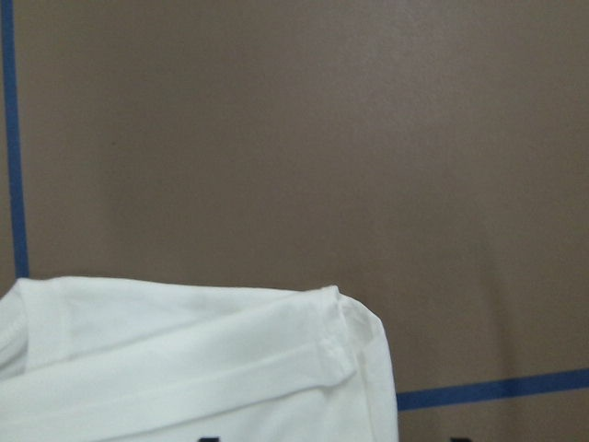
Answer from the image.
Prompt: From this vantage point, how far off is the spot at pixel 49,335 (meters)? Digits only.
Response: 0.265

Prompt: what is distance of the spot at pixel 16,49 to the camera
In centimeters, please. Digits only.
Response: 30.0

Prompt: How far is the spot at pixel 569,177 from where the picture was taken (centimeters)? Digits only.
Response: 24.0

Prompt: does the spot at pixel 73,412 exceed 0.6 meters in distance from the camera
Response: no

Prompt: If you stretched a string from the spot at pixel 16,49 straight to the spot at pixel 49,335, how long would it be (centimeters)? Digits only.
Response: 20.2

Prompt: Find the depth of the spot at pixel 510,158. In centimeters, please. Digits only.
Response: 24.5

